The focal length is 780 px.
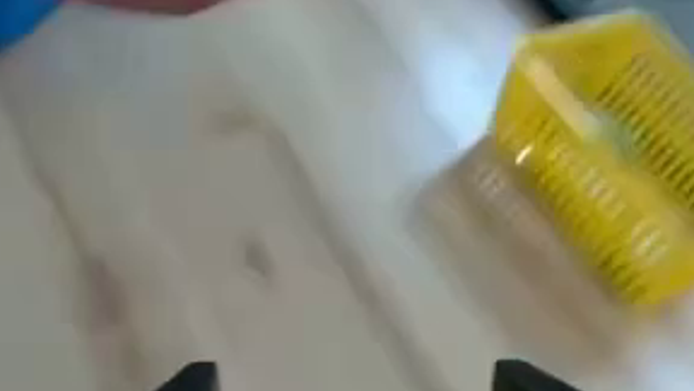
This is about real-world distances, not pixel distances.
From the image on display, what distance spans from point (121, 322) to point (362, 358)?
9.9 cm

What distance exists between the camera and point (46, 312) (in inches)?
11.31

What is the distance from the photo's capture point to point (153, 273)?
315 mm

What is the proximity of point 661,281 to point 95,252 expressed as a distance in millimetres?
259

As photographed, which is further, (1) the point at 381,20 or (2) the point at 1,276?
(1) the point at 381,20

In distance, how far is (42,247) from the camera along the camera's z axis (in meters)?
0.304

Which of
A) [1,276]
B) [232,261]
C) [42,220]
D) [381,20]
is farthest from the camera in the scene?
[381,20]

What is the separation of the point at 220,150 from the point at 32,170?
0.085m

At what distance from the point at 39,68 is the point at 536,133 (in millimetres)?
244

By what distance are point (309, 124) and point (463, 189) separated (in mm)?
86

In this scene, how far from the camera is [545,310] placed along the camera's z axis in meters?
0.378

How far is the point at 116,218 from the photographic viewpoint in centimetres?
32.5

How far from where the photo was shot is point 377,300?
0.346 m

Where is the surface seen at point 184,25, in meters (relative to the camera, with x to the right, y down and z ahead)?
(-0.085, -0.088, 0.415)

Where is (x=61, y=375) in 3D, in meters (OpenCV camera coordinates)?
(-0.103, 0.065, 0.273)

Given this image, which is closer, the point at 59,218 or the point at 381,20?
the point at 59,218

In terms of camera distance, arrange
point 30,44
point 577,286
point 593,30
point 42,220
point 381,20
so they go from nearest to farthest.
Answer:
point 42,220 → point 30,44 → point 577,286 → point 593,30 → point 381,20

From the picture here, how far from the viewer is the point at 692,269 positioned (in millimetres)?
363

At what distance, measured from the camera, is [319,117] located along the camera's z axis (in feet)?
1.334

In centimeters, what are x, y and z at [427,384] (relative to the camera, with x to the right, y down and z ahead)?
(3.3, 8.0, 32.7)

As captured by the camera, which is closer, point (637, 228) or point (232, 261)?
point (232, 261)

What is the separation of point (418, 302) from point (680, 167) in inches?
7.87

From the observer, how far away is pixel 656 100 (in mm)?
465
